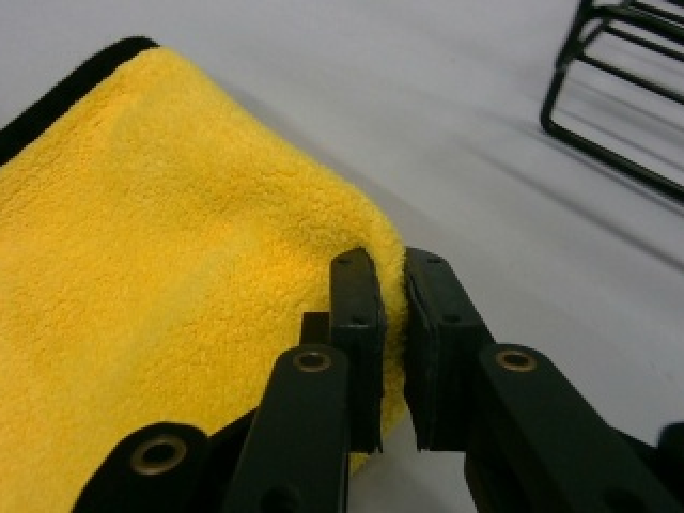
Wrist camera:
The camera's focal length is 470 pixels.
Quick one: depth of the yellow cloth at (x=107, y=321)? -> 12.8 cm
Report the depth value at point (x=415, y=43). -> 20.8 cm
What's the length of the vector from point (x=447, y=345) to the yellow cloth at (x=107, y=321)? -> 9.7 cm
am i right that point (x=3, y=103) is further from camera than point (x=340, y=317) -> yes
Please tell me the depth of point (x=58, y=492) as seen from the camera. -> 9.3 cm
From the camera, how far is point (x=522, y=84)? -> 19.0 cm
